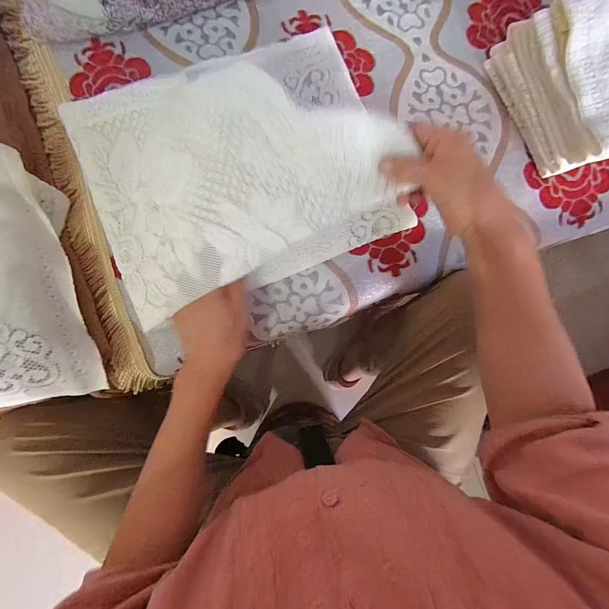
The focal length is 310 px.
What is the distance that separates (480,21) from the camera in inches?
18.28

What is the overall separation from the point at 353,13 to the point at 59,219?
501mm

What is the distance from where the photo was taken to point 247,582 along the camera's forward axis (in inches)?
8.37

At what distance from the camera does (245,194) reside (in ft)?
1.03

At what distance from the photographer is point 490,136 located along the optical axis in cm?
44.2

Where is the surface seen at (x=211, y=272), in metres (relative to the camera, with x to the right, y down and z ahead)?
(-0.099, -0.034, 0.335)

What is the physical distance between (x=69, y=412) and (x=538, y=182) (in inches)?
29.20

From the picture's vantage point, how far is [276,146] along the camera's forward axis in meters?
0.31

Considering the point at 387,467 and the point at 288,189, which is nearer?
the point at 387,467

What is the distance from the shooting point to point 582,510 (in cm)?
19.3

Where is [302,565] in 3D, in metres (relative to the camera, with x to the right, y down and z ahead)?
(-0.001, 0.180, 0.215)

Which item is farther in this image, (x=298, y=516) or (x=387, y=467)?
(x=387, y=467)

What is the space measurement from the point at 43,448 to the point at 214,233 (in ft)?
1.23

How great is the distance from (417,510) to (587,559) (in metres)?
0.09

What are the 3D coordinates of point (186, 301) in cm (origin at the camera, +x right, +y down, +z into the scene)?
(-13.2, -0.4, 34.9)

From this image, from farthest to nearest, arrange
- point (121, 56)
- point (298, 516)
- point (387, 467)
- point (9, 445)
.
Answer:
point (121, 56) > point (9, 445) > point (387, 467) > point (298, 516)

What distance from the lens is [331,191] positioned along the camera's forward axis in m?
0.33

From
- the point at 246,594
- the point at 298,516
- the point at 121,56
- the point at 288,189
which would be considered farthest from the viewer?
the point at 121,56

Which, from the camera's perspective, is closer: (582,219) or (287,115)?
(287,115)

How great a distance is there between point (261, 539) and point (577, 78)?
0.59m

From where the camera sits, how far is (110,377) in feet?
1.37

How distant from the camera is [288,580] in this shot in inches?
8.26
